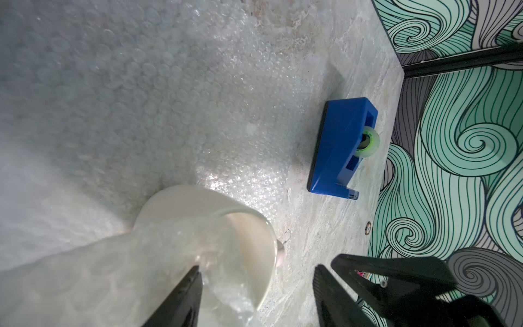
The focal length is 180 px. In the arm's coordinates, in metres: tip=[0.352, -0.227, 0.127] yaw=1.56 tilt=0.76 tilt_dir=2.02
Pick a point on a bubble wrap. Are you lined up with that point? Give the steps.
Bubble wrap: pixel (66, 299)
Where the gripper would land if it went straight down: (181, 205)
Offset right in the picture: about -0.088 m
Offset up in the picture: about -0.046 m
Picture right, in the arm's axes = (cos(yaw), sin(yaw)) = (cos(1.56), sin(1.56)) = (0.011, 1.000)
Picture up, in the arm's axes = (-sin(yaw), cos(yaw)) = (-1.000, 0.011)
Move = offset right * picture right + offset up * picture up = -0.088 * (0.011, 1.000) + (-0.046) * (-1.000, 0.011) = (0.045, -0.089) m
Goal = tip + move = (0.352, -0.227) + (0.045, -0.089) = (0.397, -0.316) m
Length of the move = sqrt(0.045^2 + (-0.089)^2) = 0.100 m
Lined up (within 0.02 m)? 0.100 >= 0.02, so no
